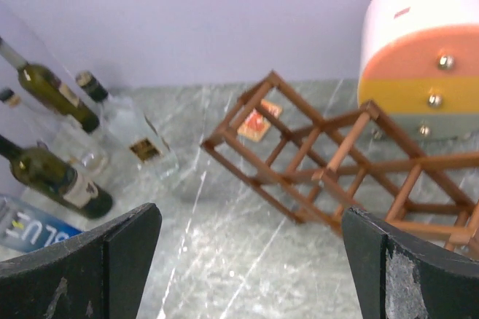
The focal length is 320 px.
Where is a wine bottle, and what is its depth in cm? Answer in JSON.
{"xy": [39, 80], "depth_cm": 72.0}
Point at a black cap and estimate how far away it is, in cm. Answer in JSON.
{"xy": [6, 94], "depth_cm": 58.7}
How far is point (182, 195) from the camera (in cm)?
68.4
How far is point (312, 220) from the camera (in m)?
0.551
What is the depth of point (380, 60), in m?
0.462
